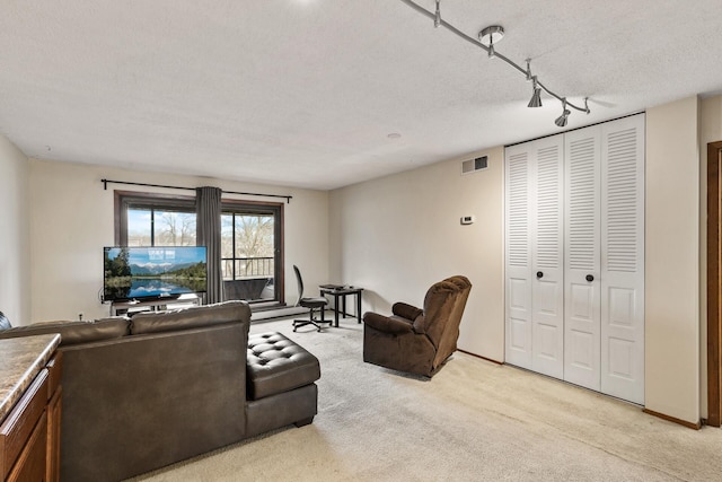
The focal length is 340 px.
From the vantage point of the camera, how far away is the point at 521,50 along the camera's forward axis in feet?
6.34

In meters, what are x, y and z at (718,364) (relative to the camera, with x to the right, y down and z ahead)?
(2.66, 0.92, 2.51)

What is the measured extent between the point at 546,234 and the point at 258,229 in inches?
189

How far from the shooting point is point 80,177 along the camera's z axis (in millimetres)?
4613

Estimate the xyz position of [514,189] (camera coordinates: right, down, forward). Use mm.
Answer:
(1715, -578, 3752)

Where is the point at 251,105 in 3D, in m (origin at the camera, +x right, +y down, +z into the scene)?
(-0.87, -1.07, 2.67)

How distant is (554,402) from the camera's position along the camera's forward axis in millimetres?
2926

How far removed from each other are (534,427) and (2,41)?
410cm

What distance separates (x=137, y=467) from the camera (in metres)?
1.95

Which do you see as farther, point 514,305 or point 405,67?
point 514,305

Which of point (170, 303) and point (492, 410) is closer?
point (492, 410)

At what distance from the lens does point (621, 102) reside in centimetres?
265

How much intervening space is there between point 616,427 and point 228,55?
3.70 metres

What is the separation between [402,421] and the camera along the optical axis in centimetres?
261

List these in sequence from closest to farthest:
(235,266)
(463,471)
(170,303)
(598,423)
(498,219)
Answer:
(463,471) < (598,423) < (498,219) < (170,303) < (235,266)

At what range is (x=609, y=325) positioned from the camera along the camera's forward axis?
3031 mm

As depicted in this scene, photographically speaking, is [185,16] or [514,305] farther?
[514,305]

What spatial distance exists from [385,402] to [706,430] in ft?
7.81

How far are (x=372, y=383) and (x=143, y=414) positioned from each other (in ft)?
6.49

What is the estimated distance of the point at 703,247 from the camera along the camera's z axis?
8.36 ft

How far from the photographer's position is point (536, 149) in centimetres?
357

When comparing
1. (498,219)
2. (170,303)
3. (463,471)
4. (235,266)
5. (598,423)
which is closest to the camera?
(463,471)

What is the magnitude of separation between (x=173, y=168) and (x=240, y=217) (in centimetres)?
149
